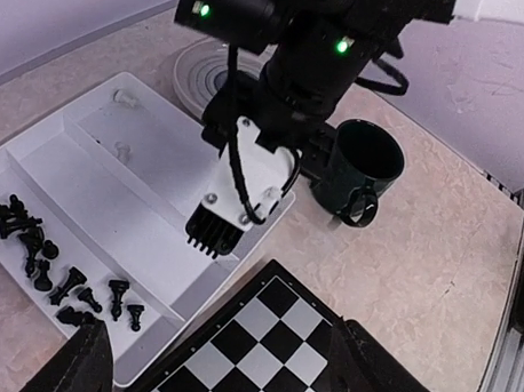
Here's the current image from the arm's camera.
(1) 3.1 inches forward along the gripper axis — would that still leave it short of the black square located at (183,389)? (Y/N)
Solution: Y
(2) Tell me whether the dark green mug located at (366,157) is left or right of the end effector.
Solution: To center on the dark green mug located at (366,157), the arm must translate right.
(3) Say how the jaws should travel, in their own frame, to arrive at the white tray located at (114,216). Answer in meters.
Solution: Using the gripper's own axes, the move from the fingertips to the white tray located at (114,216) is 0.101 meters to the left, 0.158 meters down and 0.268 meters forward.
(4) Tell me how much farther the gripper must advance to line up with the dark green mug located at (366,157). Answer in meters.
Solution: The dark green mug located at (366,157) lies ahead of the gripper tips, along the gripper axis, by 0.347 meters.
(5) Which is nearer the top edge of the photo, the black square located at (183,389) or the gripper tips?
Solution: The gripper tips are nearer the top of the photo than the black square located at (183,389).
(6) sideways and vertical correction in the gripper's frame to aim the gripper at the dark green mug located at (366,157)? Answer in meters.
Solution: The sideways and vertical offset from the gripper's axis to the dark green mug located at (366,157) is 0.185 meters to the right and 0.132 meters down.
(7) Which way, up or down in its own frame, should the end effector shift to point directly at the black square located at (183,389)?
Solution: In gripper coordinates, the vertical direction toward the black square located at (183,389) is down.
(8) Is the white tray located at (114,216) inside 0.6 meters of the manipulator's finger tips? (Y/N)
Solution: Y
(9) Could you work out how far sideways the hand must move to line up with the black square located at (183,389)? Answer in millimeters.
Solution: Centering the tool tip on the black square located at (183,389) calls for a sideways translation of 26 millimeters to the left.
